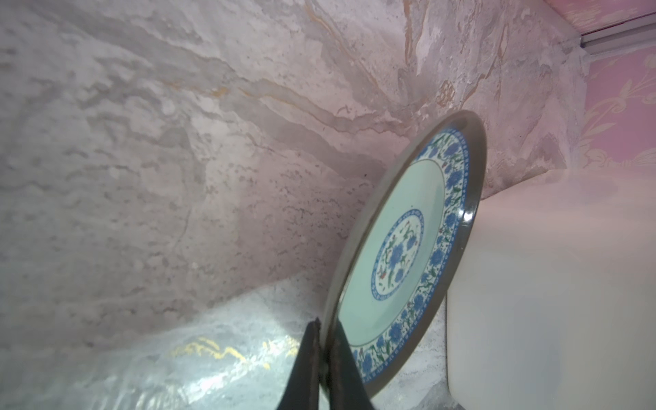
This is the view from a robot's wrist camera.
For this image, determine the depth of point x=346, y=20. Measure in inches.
4.6 inches
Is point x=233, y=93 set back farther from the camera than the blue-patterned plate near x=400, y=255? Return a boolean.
false
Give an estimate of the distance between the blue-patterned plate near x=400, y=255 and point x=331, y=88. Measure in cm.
10.6 centimeters
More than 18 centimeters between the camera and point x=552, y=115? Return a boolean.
true
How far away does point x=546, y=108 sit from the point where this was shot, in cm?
29.1 centimeters
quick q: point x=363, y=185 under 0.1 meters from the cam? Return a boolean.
false
